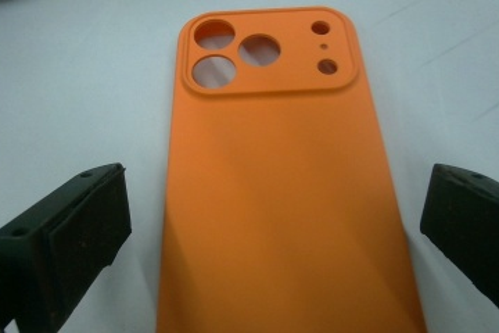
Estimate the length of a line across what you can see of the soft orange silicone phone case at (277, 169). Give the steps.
True size ≈ 6.7 cm
Endpoints: (168, 169), (388, 169)
Size in the image = 388 - 168 = 220 px
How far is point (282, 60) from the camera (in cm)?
11.9
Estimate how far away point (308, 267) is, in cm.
8.1
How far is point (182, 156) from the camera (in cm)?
10.0
